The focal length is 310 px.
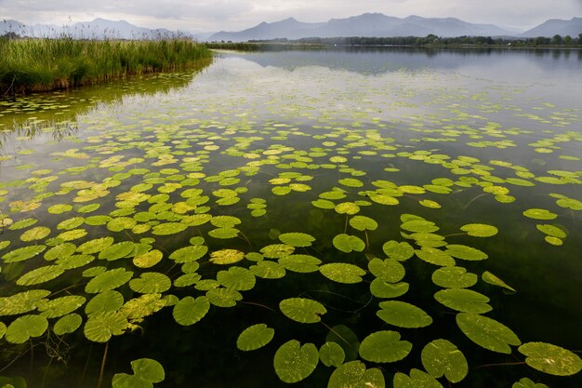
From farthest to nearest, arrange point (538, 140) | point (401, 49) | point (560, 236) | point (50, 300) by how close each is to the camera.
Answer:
point (401, 49) → point (538, 140) → point (560, 236) → point (50, 300)

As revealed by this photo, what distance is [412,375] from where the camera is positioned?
1.33m

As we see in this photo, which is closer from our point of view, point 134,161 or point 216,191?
point 216,191

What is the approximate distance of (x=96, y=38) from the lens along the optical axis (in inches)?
488

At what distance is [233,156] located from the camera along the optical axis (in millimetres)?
4289

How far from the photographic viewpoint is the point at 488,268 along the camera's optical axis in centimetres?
209

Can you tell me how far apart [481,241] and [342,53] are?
48305 millimetres

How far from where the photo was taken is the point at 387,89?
10.6m

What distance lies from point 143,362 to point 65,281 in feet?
3.08

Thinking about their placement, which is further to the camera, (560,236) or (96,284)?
(560,236)

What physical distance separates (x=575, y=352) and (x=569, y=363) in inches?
4.3

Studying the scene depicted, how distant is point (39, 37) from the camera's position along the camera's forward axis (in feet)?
34.1

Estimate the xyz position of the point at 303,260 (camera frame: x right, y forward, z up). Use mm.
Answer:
(87, 2123, -462)

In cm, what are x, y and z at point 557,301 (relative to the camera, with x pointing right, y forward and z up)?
(156, 180, -63)

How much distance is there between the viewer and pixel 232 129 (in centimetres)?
568

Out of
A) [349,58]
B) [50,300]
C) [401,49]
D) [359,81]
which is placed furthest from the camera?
[401,49]

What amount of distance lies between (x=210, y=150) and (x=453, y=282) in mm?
3642

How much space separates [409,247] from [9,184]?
4093 mm

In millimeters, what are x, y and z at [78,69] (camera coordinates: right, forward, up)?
(-6802, 9844, 3989)

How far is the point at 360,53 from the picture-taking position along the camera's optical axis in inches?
1780

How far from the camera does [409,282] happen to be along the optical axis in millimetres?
1939

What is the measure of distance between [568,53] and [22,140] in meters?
56.8
